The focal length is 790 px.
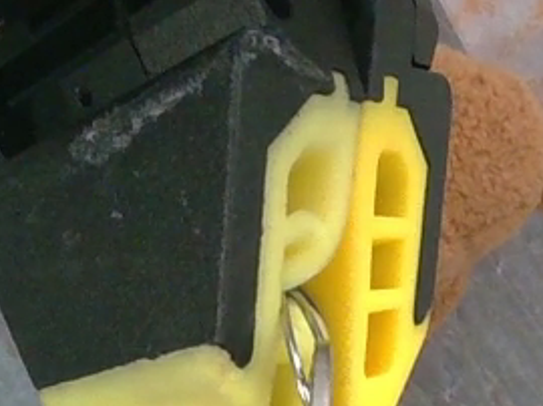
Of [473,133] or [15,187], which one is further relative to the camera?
[473,133]

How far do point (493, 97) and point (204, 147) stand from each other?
287 mm

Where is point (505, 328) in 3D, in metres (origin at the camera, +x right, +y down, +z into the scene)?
(0.180, 0.097, 0.594)

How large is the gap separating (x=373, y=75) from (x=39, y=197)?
4.8 cm

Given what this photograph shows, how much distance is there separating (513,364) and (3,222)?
524 millimetres

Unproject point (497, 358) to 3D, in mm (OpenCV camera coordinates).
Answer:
(167, 115, 570)

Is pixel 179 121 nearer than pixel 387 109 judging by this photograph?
Yes

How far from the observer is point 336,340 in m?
0.109

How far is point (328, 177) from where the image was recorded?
10.3cm

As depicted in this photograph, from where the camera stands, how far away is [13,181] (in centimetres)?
11.1

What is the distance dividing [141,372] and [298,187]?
1.23 inches

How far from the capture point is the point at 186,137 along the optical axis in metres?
0.091

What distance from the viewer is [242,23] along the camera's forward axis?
3.70 inches

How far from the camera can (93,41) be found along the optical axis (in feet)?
0.370

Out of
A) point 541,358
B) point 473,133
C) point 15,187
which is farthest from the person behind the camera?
point 541,358

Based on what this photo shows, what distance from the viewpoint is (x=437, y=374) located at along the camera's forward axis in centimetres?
53.5

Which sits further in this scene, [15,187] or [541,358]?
[541,358]

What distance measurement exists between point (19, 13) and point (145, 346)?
0.053m

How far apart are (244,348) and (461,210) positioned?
0.281m

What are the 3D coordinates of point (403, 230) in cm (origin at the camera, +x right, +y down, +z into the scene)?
(2.0, 0.4, 11.9)

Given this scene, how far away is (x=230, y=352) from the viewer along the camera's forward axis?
8.9cm

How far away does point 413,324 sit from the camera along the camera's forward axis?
12.4 cm

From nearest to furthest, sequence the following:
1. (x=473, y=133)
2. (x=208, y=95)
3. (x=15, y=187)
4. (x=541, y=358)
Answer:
(x=208, y=95) → (x=15, y=187) → (x=473, y=133) → (x=541, y=358)
